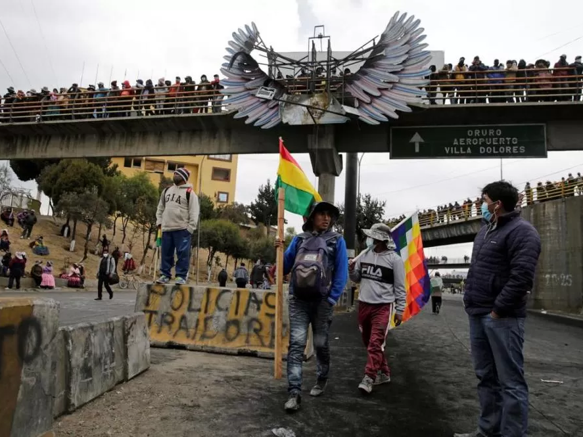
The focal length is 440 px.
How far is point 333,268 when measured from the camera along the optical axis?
4.32 meters

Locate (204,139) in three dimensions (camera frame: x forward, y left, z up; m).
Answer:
(16.85, 3.35, 3.03)

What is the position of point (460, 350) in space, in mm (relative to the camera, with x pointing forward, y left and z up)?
(7321, -2863, -2238)

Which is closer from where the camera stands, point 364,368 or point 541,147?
point 364,368

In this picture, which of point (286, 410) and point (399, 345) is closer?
point (286, 410)

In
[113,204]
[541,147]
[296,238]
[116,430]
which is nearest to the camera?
[116,430]

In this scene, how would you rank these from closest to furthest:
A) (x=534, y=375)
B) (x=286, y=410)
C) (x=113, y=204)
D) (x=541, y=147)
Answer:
(x=286, y=410)
(x=534, y=375)
(x=541, y=147)
(x=113, y=204)

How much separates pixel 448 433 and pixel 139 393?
8.59ft

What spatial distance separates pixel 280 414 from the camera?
3565 millimetres

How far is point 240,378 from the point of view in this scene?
183 inches

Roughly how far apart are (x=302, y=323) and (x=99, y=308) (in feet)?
30.4

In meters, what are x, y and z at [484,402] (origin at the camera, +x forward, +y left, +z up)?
(3.23, -1.44, -1.38)

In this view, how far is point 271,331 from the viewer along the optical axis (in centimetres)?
588

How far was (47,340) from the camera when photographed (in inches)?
104

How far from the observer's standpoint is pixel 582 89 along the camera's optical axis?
13306 mm

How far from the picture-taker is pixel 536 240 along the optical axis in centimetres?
294

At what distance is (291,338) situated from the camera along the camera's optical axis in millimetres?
4079

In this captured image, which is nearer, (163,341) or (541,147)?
(163,341)

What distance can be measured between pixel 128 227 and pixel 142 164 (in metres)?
14.8

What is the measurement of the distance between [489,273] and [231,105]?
12.6 metres

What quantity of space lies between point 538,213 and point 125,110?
777 inches

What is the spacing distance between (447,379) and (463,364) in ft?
3.61

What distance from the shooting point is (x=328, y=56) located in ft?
45.3
